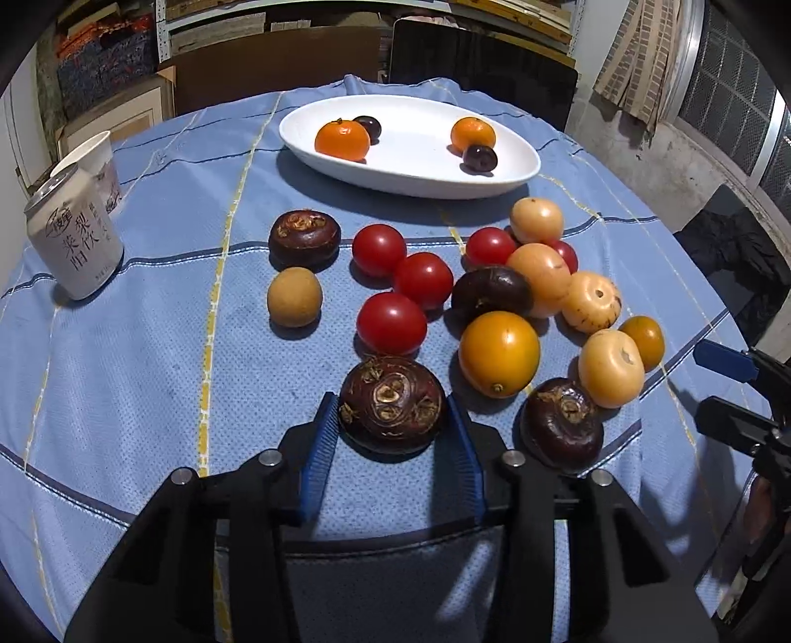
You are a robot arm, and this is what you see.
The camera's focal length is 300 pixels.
To land on the small dark fruit near column 391, row 402, should the small orange near column 341, row 139 move up or down on screen?
A: up B: down

B

Would you say the small dark fruit near column 391, row 402 is wider than 2 cm?
A: Yes B: No

A

The small orange near column 341, row 139 is the goal; which way does the small dark fruit near column 391, row 402 move relative to the camera: farther or closer?
A: closer B: farther

B

